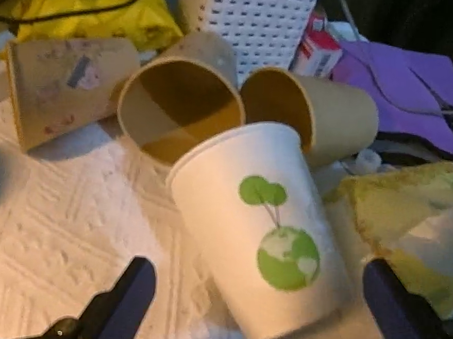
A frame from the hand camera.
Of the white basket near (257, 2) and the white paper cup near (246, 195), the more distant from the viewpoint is the white basket.
